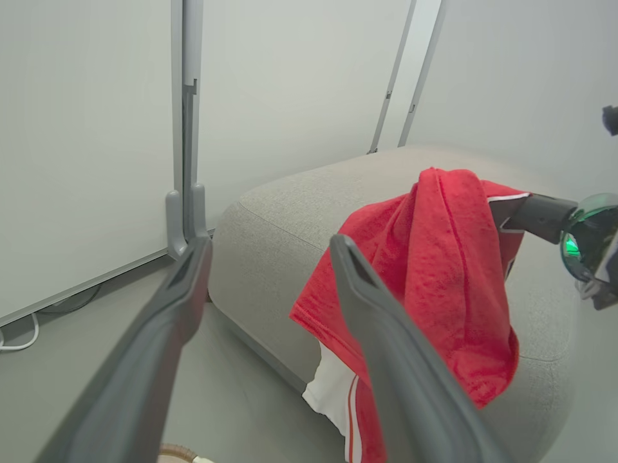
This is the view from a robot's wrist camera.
Q1. Please estimate how far the spot at (353, 152) lies from the spot at (535, 164). (in cm) Reply in plain English.
A1. Between the spot at (353, 152) and the spot at (535, 164), the distance is 70.5 cm.

Q2. Please estimate how far the spot at (371, 123) lies from the spot at (262, 177). (in cm) Reply in plain English.
A2. Between the spot at (371, 123) and the spot at (262, 177), the distance is 71.2 cm.

Q3. Please estimate how far the spot at (288, 147) lies from the spot at (537, 249). (in cm) Reply in plain English.
A3. Between the spot at (288, 147) and the spot at (537, 249), the distance is 77.2 cm.

Q4. In terms of depth, which comes first from the camera: the spot at (262, 177) or the spot at (371, 123)? Reply in plain English.
A4. Comparing the spot at (262, 177) with the spot at (371, 123), the nearer to the camera is the spot at (262, 177).

Q5. Give me the range from the camera to the spot at (288, 147). (in cm) Reply in plain English.
A5. Seen from the camera, the spot at (288, 147) lies at a depth of 107.6 cm.

Q6. the spot at (535, 164) vs the spot at (467, 287), which is further away
Reply in plain English.
A6. Between the spot at (467, 287) and the spot at (535, 164), the one that lies farther from the camera is the spot at (535, 164).

Q7. Let me know the depth of the spot at (353, 152). (in cm) Reply in plain English.
A7. Looking through the camera, the spot at (353, 152) is about 147.5 cm away.

Q8. Please tell me the depth of the spot at (537, 249) as seen from the camera. (in cm) Reply in plain English.
A8. The image puts the spot at (537, 249) at a depth of 52.3 cm.

